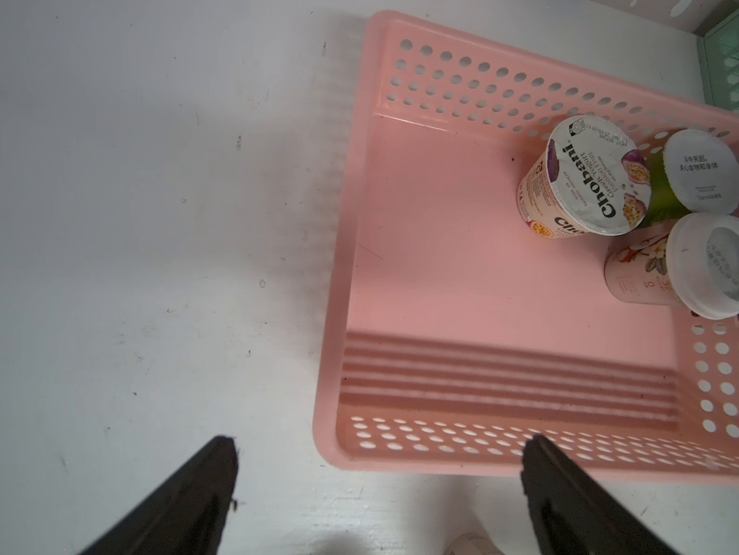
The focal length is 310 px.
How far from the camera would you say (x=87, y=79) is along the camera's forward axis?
24.6 cm

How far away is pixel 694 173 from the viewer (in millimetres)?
236

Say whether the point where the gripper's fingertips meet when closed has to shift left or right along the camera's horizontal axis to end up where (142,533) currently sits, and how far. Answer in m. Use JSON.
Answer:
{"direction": "left", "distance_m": 0.048}

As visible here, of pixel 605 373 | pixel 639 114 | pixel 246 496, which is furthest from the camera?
pixel 605 373

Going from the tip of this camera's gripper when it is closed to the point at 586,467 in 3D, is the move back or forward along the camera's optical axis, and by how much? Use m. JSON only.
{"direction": "forward", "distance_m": 0.074}

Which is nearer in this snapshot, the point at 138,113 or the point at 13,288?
the point at 13,288

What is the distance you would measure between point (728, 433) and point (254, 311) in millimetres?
381

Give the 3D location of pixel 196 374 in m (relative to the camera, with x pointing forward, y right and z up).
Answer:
(0.222, -0.119, -0.063)

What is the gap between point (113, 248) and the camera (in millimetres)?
228

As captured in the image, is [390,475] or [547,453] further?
[390,475]

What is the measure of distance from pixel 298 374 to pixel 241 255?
9.4 centimetres

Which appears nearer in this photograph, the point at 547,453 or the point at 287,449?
the point at 547,453

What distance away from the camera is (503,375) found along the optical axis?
0.829 feet

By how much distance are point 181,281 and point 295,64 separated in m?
0.198

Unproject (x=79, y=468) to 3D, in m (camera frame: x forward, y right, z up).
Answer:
(0.203, -0.180, -0.112)

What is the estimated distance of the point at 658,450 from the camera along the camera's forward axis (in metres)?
0.212

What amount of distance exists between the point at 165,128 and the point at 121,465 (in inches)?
8.85

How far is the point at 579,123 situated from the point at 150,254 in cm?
34.0

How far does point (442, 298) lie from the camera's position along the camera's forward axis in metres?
0.255

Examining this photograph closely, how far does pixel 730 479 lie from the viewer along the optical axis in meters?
0.179

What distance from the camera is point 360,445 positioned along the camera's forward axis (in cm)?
16.4

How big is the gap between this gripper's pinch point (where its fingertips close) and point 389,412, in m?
0.143

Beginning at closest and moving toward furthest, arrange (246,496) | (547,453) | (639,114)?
1. (547,453)
2. (246,496)
3. (639,114)

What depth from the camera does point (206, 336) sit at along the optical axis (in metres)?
0.227

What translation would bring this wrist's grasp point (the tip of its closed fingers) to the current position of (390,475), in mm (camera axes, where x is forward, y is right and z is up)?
(133, 12, -87)

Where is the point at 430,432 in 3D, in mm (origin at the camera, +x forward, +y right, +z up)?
(199, 39, -92)

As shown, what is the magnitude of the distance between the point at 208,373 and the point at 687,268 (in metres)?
0.341
